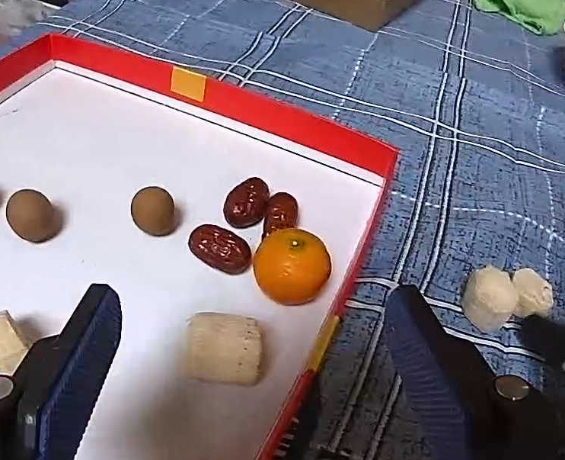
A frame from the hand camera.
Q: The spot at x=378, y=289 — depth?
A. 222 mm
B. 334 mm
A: A
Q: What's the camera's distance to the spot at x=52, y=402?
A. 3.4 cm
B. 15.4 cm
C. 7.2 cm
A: C
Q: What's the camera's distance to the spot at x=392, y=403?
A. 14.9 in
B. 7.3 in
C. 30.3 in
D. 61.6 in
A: B
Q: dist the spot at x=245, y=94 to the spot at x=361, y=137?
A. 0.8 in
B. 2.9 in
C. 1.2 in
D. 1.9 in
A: B
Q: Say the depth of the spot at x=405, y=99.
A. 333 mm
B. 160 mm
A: A
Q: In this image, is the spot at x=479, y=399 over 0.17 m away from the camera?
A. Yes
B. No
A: B
